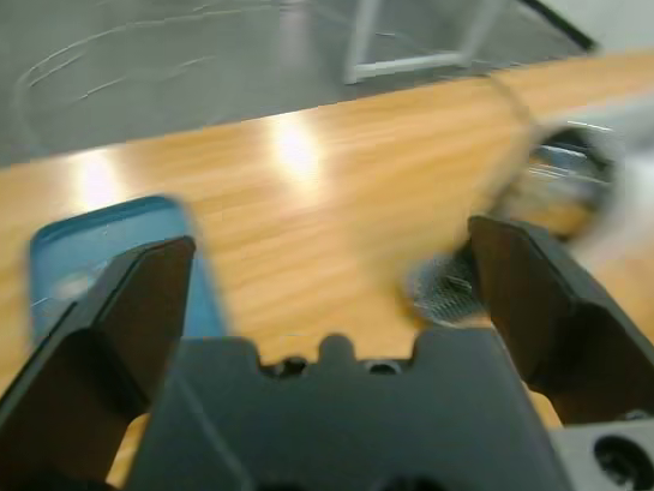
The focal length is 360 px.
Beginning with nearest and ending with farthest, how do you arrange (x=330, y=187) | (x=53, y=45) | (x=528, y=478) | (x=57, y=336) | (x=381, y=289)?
(x=528, y=478)
(x=57, y=336)
(x=381, y=289)
(x=330, y=187)
(x=53, y=45)

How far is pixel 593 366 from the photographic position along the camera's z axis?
7.1 centimetres

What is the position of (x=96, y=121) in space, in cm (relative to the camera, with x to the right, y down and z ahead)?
(-98.0, -52.5, 153.6)

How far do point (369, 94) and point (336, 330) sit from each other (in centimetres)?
168.7

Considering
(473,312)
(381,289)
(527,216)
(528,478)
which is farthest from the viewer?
(381,289)

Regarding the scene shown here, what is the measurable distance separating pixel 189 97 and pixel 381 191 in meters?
1.514

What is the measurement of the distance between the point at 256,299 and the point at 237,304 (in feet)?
0.067

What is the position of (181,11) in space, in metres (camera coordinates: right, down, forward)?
(-0.825, -1.328, 2.079)

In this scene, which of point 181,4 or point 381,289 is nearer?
point 381,289

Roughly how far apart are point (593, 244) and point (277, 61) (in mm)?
1947

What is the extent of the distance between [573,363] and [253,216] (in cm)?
39.3

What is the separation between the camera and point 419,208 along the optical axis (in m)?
0.471

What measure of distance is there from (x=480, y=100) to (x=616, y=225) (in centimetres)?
44.4

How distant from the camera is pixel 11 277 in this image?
36.3 centimetres

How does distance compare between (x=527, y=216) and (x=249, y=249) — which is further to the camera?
(x=249, y=249)

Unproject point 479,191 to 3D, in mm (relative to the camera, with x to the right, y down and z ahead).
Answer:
(211, -74, 498)

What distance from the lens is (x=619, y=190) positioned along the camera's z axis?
0.233 metres

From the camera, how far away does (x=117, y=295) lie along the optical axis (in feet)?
0.259

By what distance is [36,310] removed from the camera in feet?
1.119

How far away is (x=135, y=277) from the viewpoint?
0.087m

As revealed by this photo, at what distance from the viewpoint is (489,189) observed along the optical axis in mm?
503

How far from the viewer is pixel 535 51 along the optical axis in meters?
2.219
